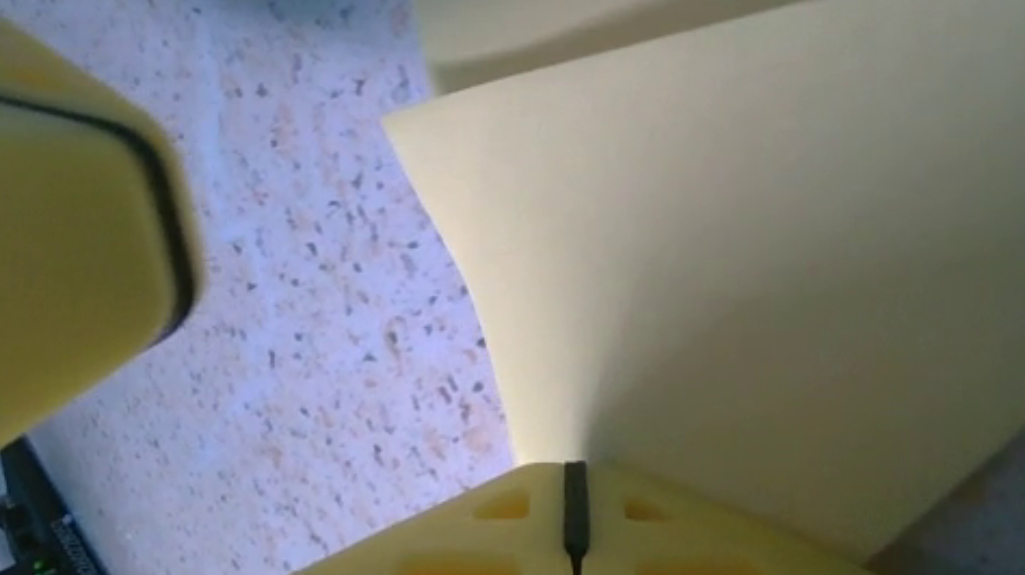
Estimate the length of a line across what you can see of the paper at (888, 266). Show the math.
True span: about 3.9 cm
Opposite edges: (820, 1), (946, 489)
Span in pixels = sqrt((946 - 820)^2 + (489 - 1)^2) = 504 px
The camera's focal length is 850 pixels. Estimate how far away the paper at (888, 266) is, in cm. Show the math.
Distance = focal length * true span / span in pixels = 850 * 3.9 / 504 = 6.6 cm
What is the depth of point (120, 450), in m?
0.270
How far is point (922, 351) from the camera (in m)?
0.064
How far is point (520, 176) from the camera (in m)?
0.093
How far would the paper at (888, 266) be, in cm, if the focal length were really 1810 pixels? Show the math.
Distance = focal length * true span / span in pixels = 1810 * 3.9 / 504 = 14.0 cm
